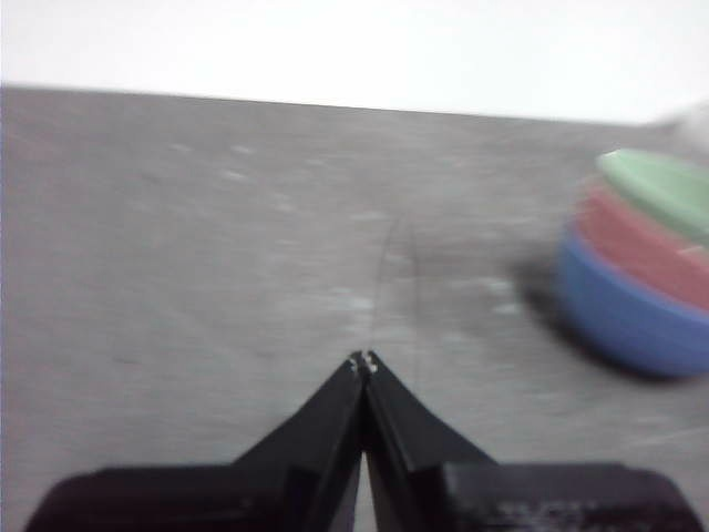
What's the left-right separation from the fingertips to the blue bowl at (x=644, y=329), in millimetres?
164 mm to the right
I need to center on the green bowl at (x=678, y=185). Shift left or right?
right
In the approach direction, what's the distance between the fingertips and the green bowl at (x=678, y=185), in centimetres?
26.5 cm
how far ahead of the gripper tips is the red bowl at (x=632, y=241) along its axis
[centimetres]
16.2 cm
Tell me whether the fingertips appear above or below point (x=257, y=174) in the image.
below
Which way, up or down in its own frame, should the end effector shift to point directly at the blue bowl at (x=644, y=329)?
down
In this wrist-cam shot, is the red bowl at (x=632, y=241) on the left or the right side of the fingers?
right
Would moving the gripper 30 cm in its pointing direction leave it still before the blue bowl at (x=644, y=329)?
nope
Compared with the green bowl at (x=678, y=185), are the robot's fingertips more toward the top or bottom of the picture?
bottom
